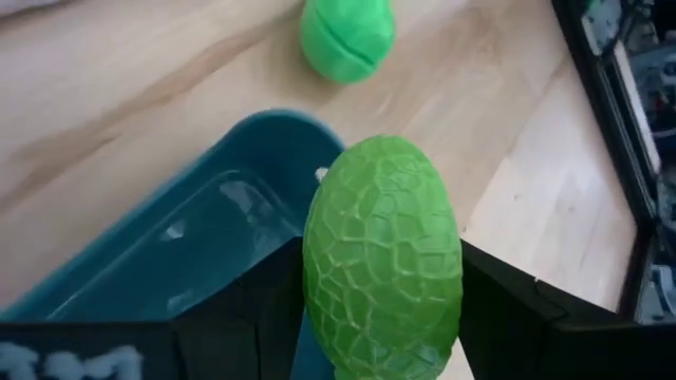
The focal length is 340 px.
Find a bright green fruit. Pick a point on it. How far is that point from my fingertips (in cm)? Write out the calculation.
Where the fingertips would meet: at (372, 250), depth ≈ 10.9 cm
Bright green fruit: at (381, 248), depth ≈ 7.3 cm
Forward = object depth − fingertip depth = 7.3 − 10.9 = -3.6 cm
Right of the fingertips ≈ -0.2 cm
Down from the fingertips ≈ -0.6 cm
Total distance = √(forward² + right² + down²) = √((-3.6)² + (-0.2)² + (-0.6)²) = 3.7 cm
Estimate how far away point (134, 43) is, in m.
0.141
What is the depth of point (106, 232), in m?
0.132
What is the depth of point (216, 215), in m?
0.153
